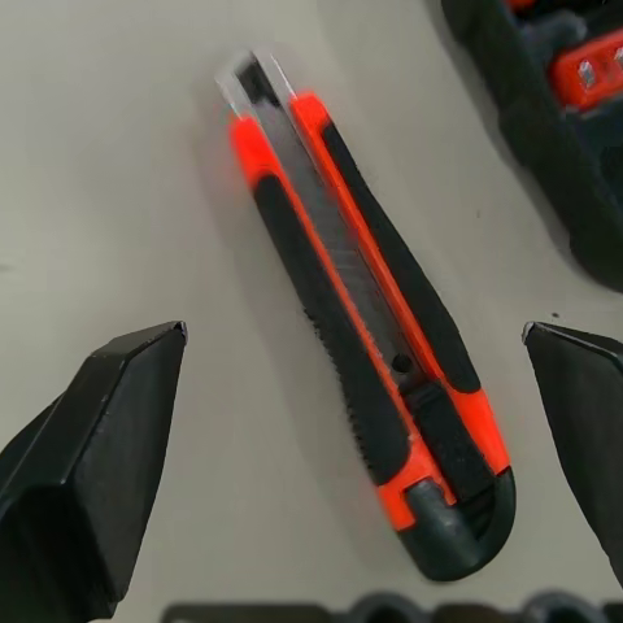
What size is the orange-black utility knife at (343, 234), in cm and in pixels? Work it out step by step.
Physical size ≈ 15.8 cm
Edges: (268, 54), (482, 565)
Size in the image = √((482 − 268)² + (565 − 54)²) = 554 px
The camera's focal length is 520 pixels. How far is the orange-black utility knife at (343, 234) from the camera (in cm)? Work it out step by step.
Distance from the camera = focal length × physical size / size in the image = 520 × 15.8 / 554 = 14.8 cm
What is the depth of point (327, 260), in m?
0.142
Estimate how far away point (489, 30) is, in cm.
14.8
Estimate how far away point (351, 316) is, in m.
0.140
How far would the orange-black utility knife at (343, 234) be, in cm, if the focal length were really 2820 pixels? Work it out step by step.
Distance from the camera = focal length × physical size / size in the image = 2820 × 15.8 / 554 = 80.4 cm
